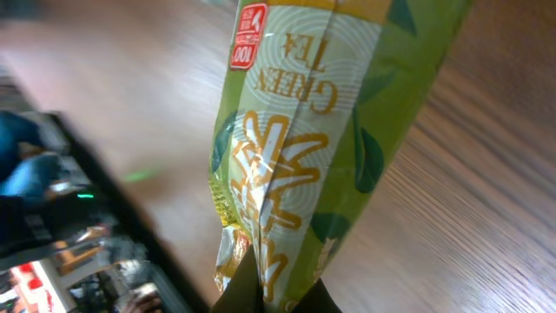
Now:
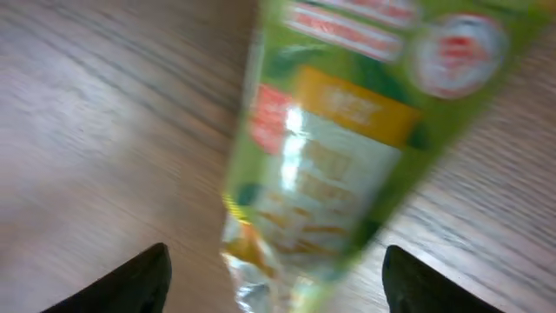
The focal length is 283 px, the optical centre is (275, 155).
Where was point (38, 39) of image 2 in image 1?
hidden
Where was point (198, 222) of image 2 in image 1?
hidden
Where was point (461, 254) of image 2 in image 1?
out of view
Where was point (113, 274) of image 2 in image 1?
on the gripper
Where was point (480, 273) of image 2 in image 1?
out of view
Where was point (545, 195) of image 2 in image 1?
out of view
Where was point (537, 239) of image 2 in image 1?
out of view
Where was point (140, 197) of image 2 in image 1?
hidden
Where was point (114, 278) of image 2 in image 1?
on the gripper
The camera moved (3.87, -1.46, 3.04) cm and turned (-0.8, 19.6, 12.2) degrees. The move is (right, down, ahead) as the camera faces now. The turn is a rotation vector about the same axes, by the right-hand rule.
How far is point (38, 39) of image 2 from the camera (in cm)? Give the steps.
Same point in image 1: hidden, so can't triangulate
Depth ≈ 13.5 cm
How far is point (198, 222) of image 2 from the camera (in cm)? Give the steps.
Same point in image 1: hidden, so can't triangulate
Depth ≈ 15.4 cm
